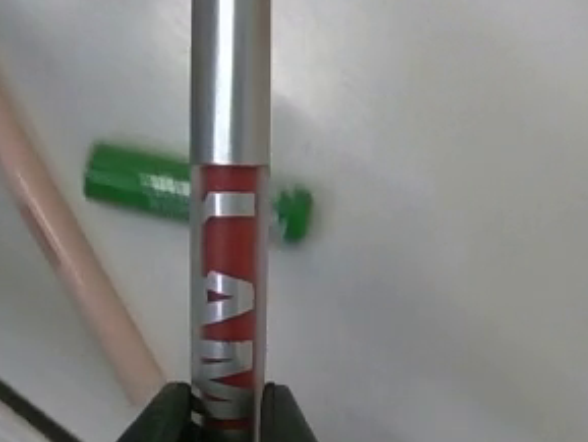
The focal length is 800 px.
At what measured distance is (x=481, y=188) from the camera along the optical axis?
253 millimetres

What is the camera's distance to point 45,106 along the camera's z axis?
0.255 meters

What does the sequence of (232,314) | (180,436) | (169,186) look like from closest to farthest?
(180,436) → (232,314) → (169,186)

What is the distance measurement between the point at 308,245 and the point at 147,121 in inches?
2.52

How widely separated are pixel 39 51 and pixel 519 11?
14.9cm

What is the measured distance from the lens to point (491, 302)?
25.4 cm

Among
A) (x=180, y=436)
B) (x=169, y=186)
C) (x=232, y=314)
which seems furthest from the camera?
(x=169, y=186)

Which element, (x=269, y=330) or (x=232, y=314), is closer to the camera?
(x=232, y=314)

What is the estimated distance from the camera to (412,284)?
254 millimetres

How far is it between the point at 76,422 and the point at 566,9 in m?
0.202

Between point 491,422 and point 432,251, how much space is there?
0.059 meters

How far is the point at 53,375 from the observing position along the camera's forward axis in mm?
257

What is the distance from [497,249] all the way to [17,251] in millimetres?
154

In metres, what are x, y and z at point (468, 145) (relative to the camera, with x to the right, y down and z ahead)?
(0.054, -0.023, 0.252)

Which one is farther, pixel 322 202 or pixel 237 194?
pixel 322 202

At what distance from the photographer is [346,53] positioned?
0.253 m

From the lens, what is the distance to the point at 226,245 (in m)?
0.136

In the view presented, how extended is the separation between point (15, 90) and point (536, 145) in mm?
164

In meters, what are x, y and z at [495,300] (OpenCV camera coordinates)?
(0.063, 0.025, 0.253)

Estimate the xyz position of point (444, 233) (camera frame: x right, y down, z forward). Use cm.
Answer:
(4.7, 0.4, 25.3)

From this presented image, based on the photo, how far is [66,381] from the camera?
257 mm

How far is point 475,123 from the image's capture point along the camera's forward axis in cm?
25.2

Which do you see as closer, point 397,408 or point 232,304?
point 232,304
